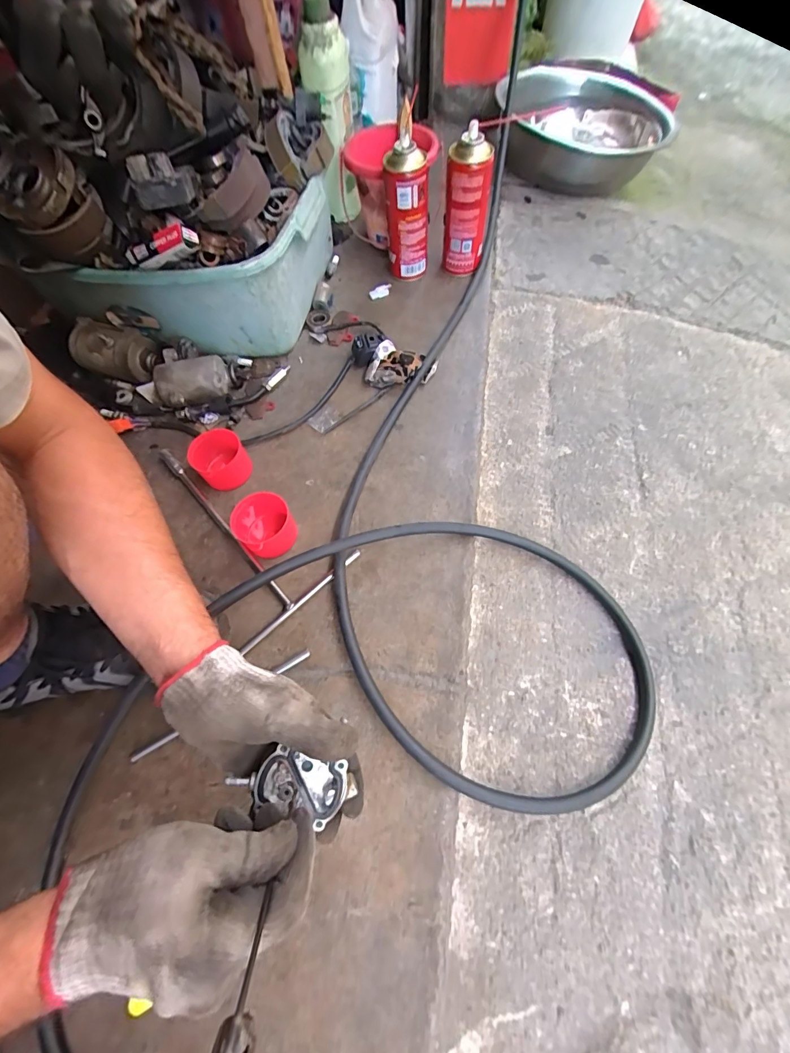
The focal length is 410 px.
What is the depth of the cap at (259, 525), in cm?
48.2
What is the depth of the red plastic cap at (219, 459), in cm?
53.2
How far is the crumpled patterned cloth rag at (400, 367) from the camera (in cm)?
58.8
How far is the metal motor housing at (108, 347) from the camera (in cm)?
59.9
